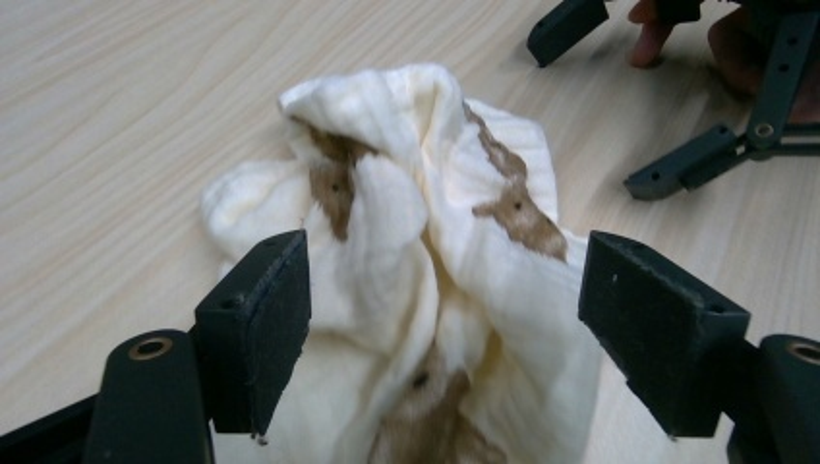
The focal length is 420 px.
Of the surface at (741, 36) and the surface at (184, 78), the surface at (184, 78) is lower.
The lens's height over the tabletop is 14.6 cm.
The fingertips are 4.6 cm off the tabletop.
